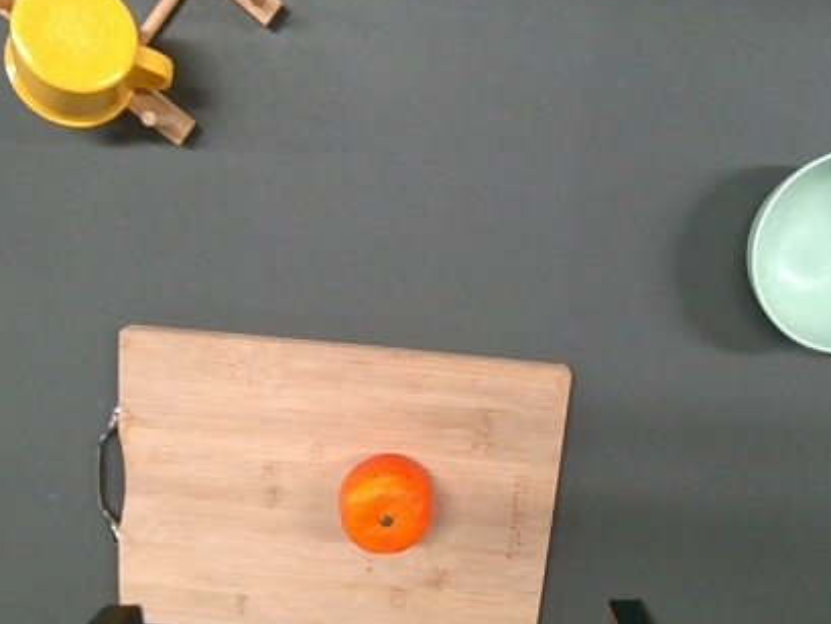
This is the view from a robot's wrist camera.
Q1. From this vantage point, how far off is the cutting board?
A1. 58.7 centimetres

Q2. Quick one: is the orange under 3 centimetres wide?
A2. no

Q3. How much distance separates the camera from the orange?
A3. 54.0 centimetres

